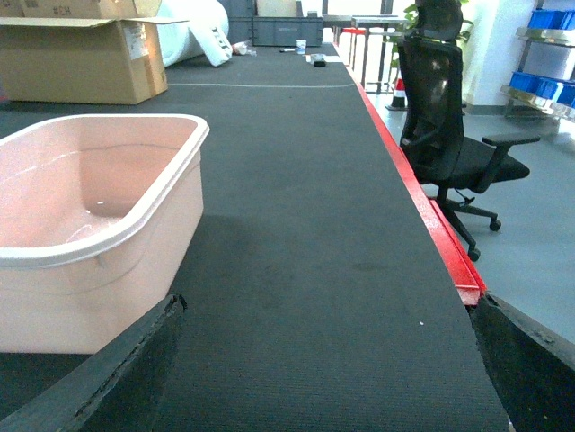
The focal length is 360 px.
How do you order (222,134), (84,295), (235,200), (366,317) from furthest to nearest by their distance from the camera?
1. (222,134)
2. (235,200)
3. (366,317)
4. (84,295)

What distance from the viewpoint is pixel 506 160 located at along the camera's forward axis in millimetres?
1686

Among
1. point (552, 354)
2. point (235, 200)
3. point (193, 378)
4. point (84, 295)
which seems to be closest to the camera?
point (552, 354)

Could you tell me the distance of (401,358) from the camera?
1.140 feet

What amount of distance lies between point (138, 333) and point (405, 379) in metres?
0.308

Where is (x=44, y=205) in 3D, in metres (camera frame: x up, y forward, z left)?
(0.024, 0.473, 0.327)

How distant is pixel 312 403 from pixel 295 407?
0.60 inches

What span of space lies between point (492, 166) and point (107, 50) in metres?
1.547

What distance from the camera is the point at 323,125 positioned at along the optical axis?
995mm

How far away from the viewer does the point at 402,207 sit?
602 millimetres

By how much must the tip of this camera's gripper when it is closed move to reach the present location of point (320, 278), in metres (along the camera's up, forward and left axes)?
(-0.044, 0.343, -0.026)

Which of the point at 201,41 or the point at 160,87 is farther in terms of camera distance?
the point at 201,41

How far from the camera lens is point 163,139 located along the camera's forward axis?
0.513 m

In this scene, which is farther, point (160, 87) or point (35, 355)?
point (160, 87)

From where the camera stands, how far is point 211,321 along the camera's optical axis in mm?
384

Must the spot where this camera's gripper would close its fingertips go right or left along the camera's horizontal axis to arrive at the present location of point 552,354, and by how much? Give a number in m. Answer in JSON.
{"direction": "right", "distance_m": 0.044}

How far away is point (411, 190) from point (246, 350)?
0.449m

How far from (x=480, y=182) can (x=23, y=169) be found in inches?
65.73

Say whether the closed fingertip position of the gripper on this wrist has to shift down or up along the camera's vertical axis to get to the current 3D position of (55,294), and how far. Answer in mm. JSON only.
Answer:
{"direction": "down", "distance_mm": 30}

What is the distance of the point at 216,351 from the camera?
353 millimetres

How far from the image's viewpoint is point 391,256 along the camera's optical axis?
18.99 inches

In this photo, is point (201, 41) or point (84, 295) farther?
point (201, 41)

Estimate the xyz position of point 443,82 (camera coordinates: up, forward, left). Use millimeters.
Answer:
(570, 1432, -609)

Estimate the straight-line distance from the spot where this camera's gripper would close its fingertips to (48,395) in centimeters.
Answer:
6.5

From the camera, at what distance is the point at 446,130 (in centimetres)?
154.1

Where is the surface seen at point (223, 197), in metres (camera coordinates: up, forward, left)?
(0.046, 0.630, 0.120)

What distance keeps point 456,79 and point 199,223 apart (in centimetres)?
127.1
